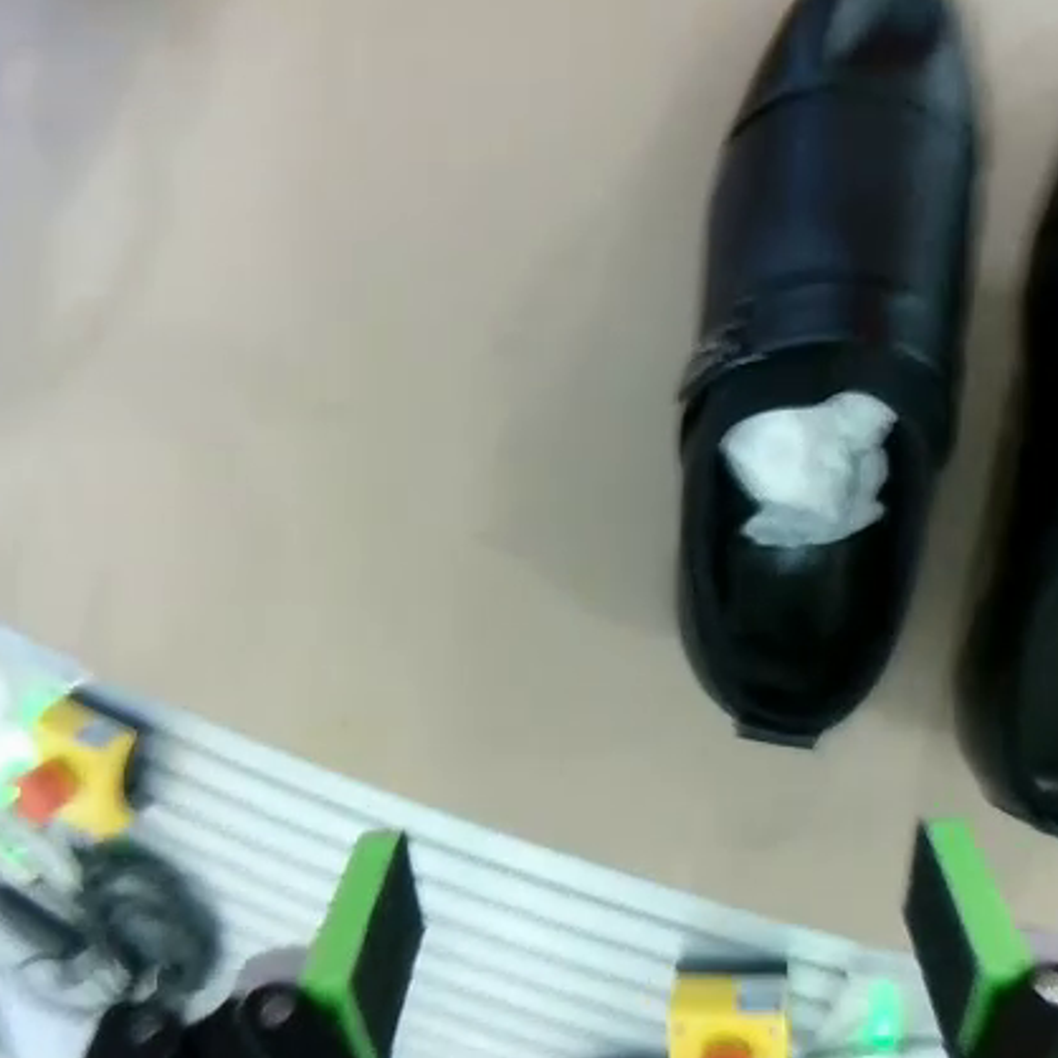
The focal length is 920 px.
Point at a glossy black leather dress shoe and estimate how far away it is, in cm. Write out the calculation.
Position in the image: (839, 221)
Endpoints: (702, 337), (959, 362)
Apparent span = √((959 − 702)² + (362 − 337)²) = 258 px
Physical span ≈ 7.6 cm
Distance = focal length × physical span / apparent span = 920 × 7.6 / 258 = 27.1 cm
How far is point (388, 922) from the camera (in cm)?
11.9
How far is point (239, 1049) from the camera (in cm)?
8.6
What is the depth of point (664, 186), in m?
0.314
